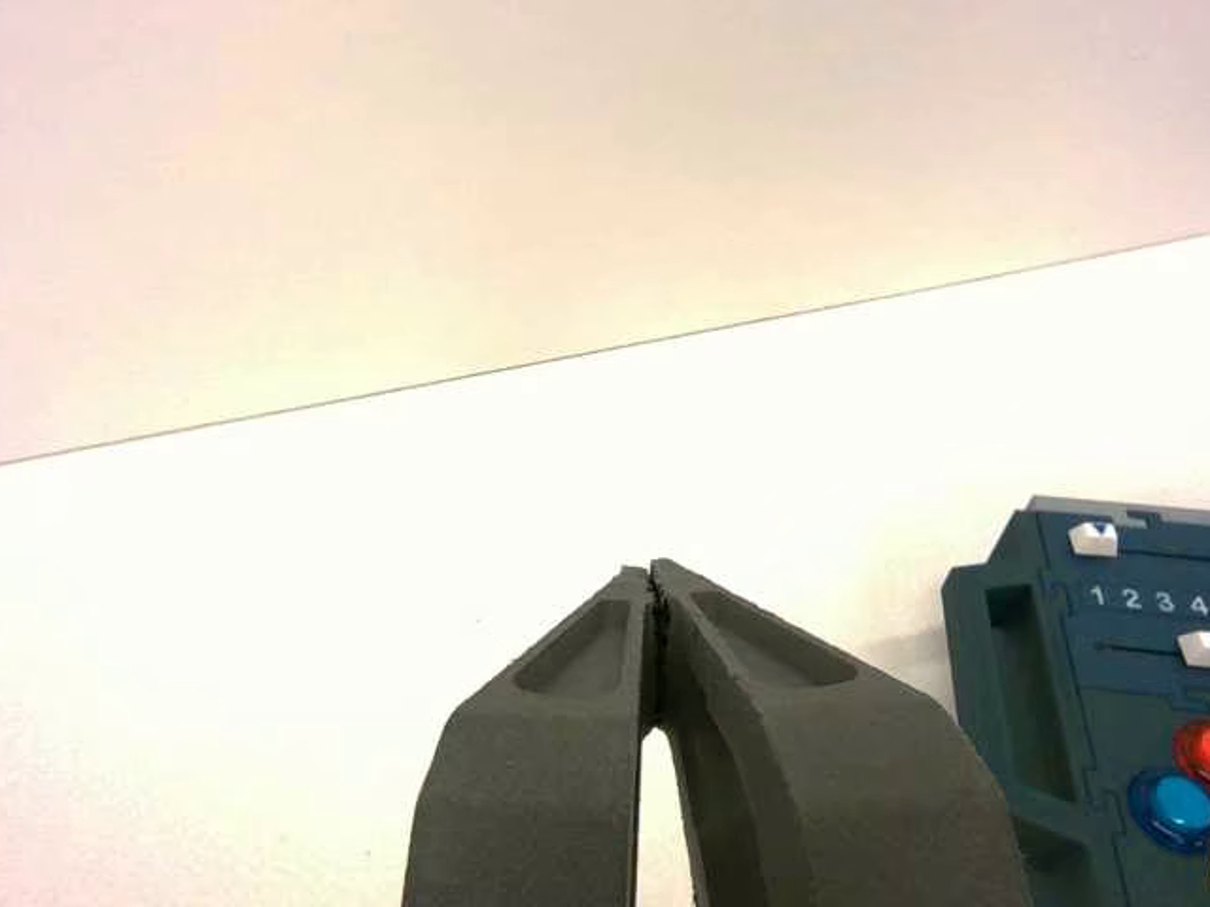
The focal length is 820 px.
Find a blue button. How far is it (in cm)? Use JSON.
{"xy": [1173, 807], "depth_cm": 31.8}
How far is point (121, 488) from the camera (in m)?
0.575
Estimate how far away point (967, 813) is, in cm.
7.0
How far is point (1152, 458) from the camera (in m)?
0.549
